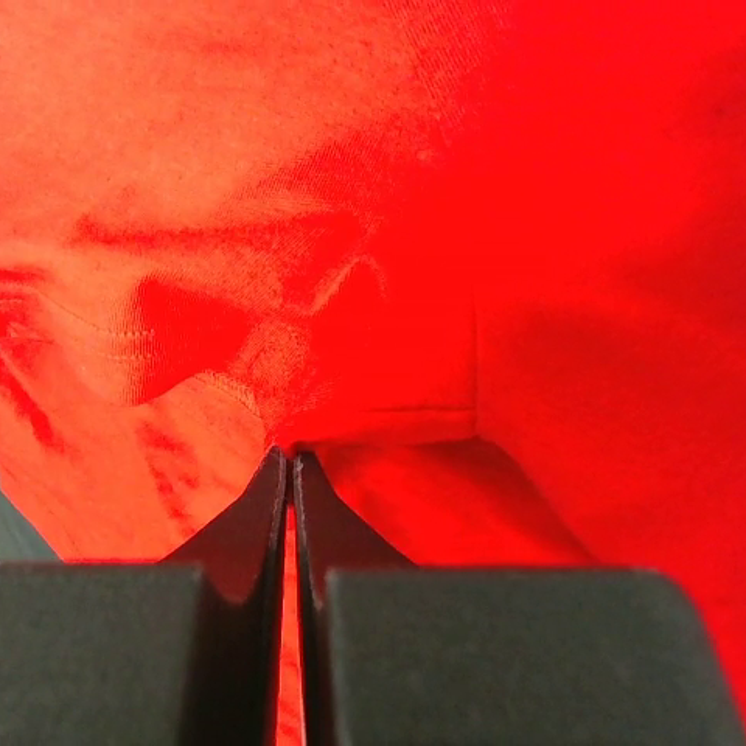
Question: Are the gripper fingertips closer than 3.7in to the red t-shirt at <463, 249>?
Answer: yep

